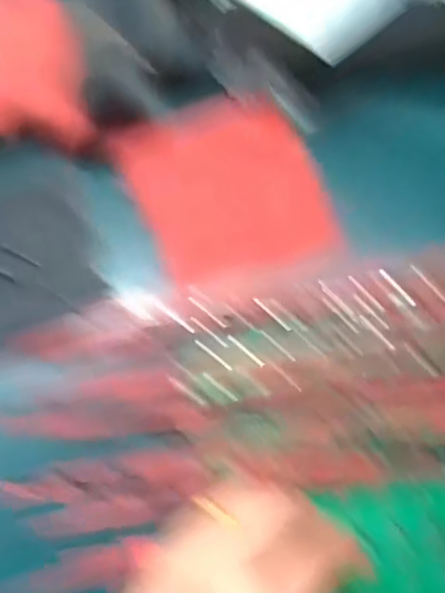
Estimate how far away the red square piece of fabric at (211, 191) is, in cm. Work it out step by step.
Endpoints: (146, 221), (313, 162)
Real span ≈ 11.8 cm
Span in the image = √((313 − 146)² + (221 − 162)²) = 177 px
Focal length ≈ 580 px
Depth = focal length × real span ÷ span in the image = 580 × 11.8 ÷ 177 = 38.7 cm
